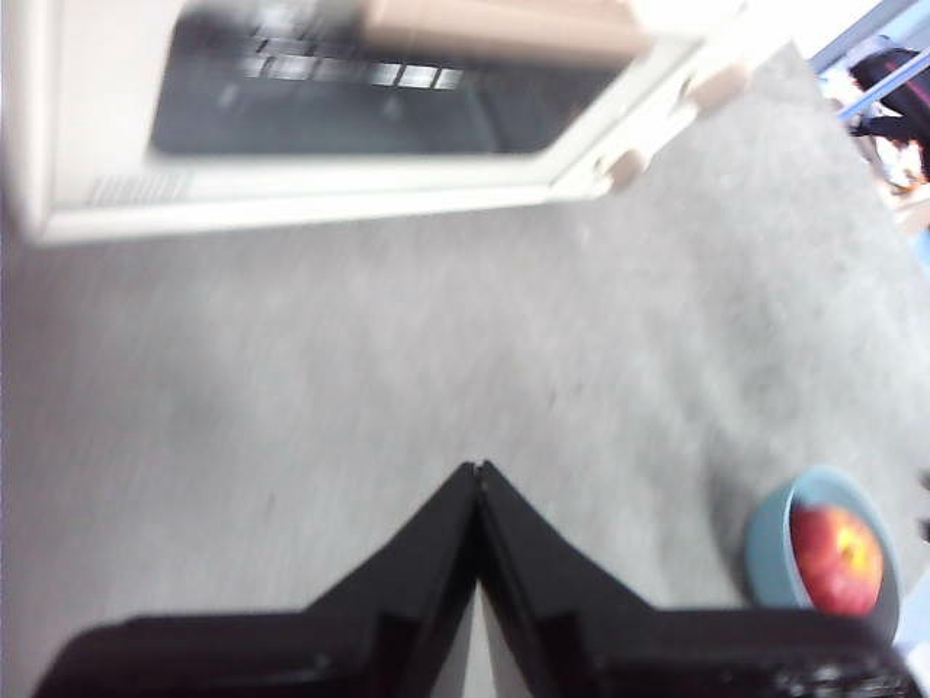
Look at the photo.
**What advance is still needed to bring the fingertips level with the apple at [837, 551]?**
24.6 cm.

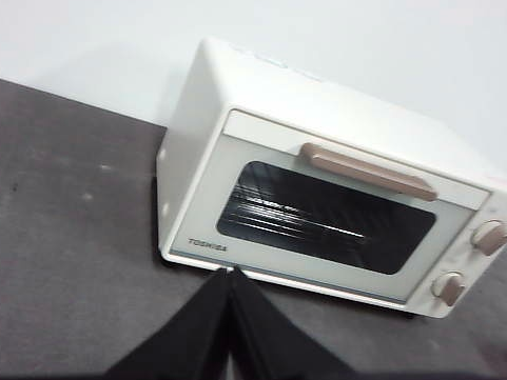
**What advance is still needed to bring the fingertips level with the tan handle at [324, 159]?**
27.6 cm.

